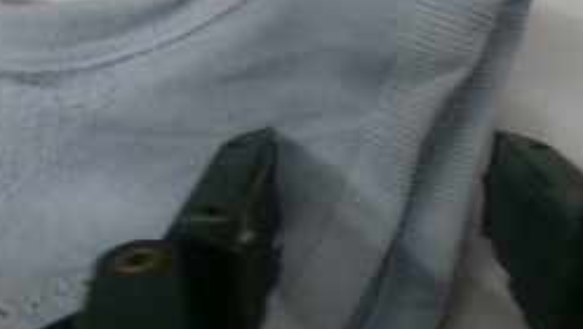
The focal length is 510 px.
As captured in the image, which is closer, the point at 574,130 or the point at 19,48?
the point at 574,130

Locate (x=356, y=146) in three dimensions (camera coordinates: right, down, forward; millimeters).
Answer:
(14, -4, 109)

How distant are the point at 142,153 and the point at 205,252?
2.50 inches

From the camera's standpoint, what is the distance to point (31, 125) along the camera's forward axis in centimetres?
14.3

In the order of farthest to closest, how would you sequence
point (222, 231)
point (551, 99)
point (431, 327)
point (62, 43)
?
point (62, 43), point (551, 99), point (431, 327), point (222, 231)

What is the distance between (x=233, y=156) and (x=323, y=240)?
0.078 feet

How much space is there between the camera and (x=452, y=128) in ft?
0.346

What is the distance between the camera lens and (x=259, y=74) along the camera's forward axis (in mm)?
127

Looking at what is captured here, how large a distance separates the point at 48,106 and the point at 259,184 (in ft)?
0.281

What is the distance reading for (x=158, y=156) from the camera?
0.128m

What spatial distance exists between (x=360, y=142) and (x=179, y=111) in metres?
0.048

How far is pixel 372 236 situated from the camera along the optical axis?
98 millimetres

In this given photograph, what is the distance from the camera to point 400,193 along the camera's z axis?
0.099m

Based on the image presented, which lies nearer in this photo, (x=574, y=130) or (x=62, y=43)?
(x=574, y=130)

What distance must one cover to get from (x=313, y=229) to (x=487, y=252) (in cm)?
3.3

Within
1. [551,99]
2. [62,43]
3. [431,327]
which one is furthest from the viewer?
[62,43]

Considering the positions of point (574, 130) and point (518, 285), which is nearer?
point (518, 285)

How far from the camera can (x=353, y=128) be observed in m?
0.112

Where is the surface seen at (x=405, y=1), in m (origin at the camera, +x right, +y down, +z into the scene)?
(0.026, -0.037, 0.113)

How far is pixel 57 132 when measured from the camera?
0.140 metres

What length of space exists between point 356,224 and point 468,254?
2.3cm

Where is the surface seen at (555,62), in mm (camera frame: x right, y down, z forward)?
(66, -25, 121)

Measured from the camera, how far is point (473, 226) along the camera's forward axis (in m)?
0.100
